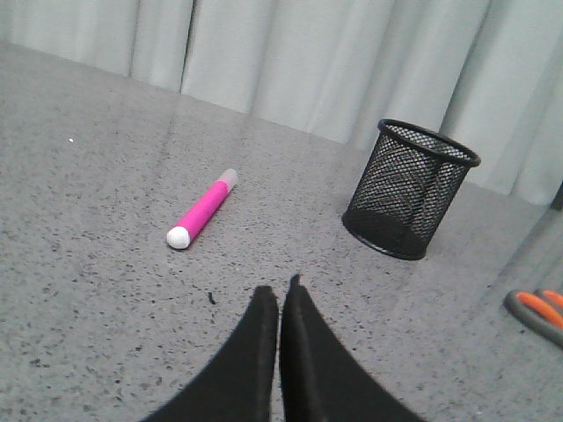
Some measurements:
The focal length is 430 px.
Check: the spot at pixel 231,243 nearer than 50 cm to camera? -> yes
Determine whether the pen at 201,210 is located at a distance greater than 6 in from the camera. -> yes
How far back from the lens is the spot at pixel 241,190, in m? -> 0.396 m or so.
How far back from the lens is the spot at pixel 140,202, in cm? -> Its depth is about 31.8 cm.
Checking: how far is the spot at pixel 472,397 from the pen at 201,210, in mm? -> That's roughly 205 mm.
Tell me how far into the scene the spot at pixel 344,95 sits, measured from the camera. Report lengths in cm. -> Maybe 63.6 cm.
